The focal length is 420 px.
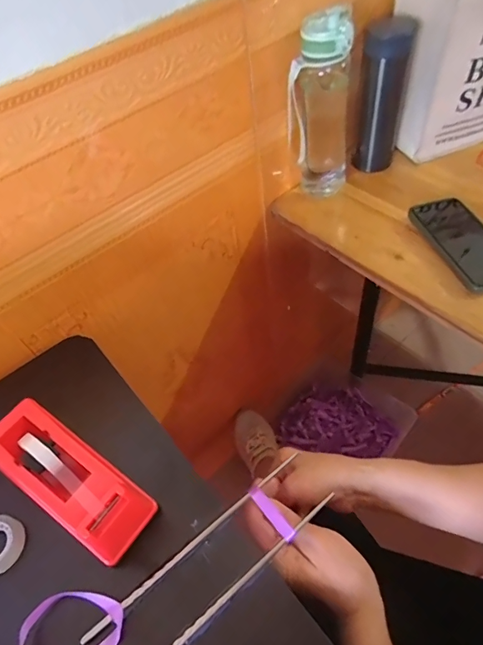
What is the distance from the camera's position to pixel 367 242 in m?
0.596

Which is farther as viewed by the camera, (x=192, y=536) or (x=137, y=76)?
(x=137, y=76)

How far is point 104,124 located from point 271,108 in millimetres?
274

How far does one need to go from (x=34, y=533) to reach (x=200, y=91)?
0.500 metres

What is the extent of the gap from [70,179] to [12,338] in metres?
0.199

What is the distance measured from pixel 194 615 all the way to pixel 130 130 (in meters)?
0.469

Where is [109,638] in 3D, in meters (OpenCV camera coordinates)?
(-0.101, 0.242, 0.307)

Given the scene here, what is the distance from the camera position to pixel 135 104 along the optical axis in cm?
44.9

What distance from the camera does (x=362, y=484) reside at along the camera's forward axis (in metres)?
0.393

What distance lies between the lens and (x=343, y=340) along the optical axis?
128.2 centimetres

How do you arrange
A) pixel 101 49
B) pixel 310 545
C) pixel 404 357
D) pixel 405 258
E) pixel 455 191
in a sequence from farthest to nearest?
pixel 404 357 > pixel 455 191 > pixel 405 258 > pixel 101 49 > pixel 310 545

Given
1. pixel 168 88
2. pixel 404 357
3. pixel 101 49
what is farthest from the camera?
pixel 404 357

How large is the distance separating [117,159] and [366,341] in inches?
30.88

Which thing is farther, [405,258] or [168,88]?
[405,258]

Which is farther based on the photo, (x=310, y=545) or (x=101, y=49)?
(x=101, y=49)

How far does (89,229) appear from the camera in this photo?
0.487 metres

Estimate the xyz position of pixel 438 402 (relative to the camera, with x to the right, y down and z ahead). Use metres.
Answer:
(0.586, 0.239, 1.232)

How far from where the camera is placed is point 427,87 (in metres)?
0.629

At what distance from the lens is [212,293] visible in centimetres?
70.8

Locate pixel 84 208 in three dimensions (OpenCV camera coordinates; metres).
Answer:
(-0.174, -0.126, 0.464)

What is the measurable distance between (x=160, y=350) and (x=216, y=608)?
0.439 metres

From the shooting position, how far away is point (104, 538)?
31.4 cm

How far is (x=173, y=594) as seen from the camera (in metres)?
0.326
